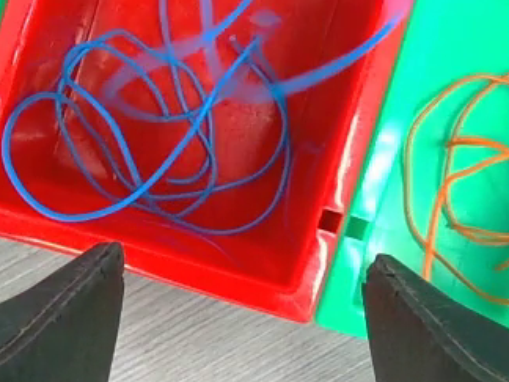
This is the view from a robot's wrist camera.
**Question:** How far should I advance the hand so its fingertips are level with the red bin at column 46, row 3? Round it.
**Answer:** 9 cm

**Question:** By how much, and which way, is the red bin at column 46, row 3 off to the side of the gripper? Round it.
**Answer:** left 6 cm

